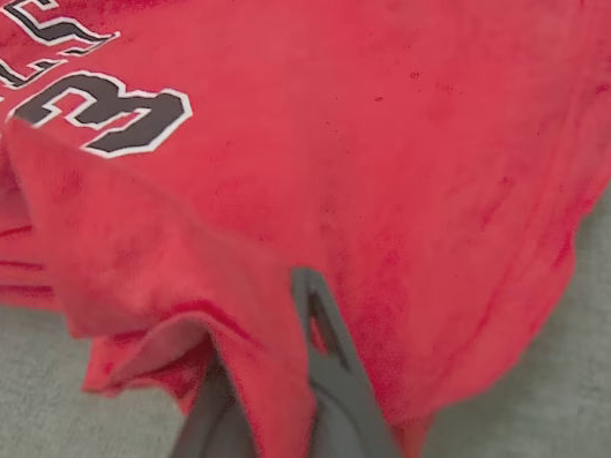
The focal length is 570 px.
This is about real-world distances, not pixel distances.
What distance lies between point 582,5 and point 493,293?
14.5 centimetres

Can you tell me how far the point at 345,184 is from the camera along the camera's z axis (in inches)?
7.52

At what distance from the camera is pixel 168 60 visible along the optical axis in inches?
10.26

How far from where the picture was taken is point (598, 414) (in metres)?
0.141

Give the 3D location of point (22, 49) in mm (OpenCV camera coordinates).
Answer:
(-146, -93, 286)

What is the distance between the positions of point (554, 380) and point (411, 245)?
0.053m

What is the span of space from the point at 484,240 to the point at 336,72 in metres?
0.101

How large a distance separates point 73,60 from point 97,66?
0.016 m

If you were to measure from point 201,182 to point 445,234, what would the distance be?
84 millimetres

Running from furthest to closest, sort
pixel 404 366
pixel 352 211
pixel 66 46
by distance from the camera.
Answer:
pixel 66 46
pixel 352 211
pixel 404 366

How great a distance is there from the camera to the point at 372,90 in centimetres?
22.2

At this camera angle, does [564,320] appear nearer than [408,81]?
Yes

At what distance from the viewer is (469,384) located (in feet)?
0.474

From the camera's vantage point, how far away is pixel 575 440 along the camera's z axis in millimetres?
138

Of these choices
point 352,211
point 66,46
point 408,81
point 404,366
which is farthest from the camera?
point 66,46

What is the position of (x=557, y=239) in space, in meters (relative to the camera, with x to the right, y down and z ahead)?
(0.073, 0.003, 0.167)

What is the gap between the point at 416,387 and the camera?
0.468 feet

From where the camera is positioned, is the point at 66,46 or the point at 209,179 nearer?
the point at 209,179

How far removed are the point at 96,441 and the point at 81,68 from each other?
18.3 cm

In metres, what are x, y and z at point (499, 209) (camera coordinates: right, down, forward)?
(0.059, -0.006, 0.175)

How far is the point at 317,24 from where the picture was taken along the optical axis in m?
0.261

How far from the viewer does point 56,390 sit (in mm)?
162

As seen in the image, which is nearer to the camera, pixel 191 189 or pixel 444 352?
pixel 444 352
